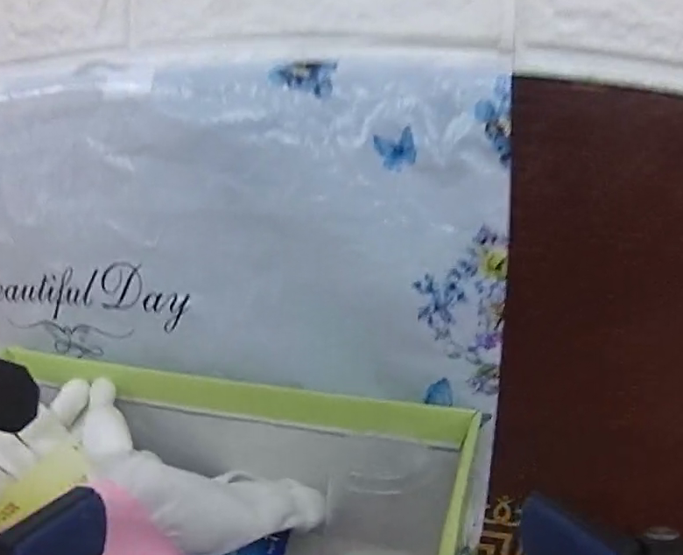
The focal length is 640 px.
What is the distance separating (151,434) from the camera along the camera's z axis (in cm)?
33.4

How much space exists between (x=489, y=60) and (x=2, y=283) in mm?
303

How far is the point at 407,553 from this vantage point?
0.998 feet

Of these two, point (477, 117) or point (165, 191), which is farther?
point (165, 191)

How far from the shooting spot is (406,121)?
27.9 centimetres

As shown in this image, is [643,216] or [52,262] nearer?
[643,216]

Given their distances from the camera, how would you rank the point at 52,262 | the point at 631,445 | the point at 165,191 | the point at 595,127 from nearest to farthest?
1. the point at 595,127
2. the point at 631,445
3. the point at 165,191
4. the point at 52,262

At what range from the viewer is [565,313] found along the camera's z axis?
281 mm

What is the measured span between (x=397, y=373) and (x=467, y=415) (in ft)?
0.13

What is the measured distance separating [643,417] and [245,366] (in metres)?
0.20

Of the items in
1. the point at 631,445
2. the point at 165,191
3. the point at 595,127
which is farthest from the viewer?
the point at 165,191

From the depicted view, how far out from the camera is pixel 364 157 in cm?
28.7

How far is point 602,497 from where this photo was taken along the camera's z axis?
0.29 meters

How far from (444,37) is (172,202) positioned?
155 millimetres

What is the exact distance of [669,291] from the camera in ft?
0.87

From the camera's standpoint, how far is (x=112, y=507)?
234mm

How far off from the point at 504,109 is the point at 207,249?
156mm

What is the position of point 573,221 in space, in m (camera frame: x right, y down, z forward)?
(0.101, -0.026, 0.271)

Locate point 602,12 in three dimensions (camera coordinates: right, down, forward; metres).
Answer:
(0.120, -0.123, 0.265)

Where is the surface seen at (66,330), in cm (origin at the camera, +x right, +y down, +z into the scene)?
(-16.0, 2.9, 35.5)

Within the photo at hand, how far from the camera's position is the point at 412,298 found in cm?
29.6

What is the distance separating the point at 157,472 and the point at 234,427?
0.07 metres
